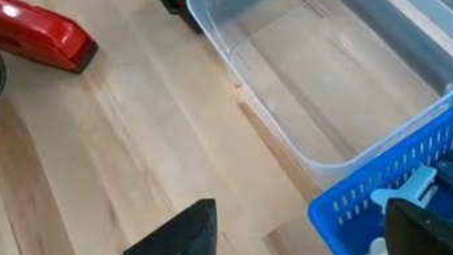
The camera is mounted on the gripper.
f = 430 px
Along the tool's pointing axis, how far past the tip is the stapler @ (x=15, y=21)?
The forward offset of the stapler @ (x=15, y=21) from the gripper's fingertips along the tool axis is 326 millimeters.

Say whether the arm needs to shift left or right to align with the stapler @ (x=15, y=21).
Horizontally, the stapler @ (x=15, y=21) is offset from the gripper to the left.

